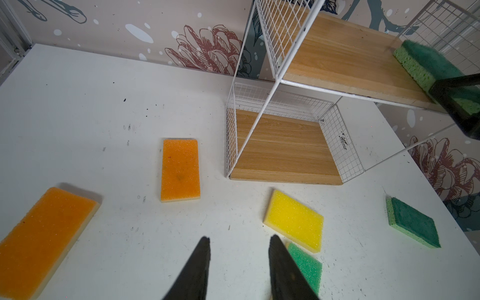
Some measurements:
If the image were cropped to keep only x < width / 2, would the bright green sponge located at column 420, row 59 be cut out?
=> yes
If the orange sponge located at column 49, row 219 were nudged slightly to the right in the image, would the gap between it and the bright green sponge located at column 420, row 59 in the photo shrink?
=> yes
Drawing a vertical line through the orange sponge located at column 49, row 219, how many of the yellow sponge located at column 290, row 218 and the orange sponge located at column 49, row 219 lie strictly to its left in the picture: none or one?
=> none
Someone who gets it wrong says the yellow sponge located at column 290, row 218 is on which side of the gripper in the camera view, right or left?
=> left
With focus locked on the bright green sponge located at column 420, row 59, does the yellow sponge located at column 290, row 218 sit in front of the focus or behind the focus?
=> behind the focus
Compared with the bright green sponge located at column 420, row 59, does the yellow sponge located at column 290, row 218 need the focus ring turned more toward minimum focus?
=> no
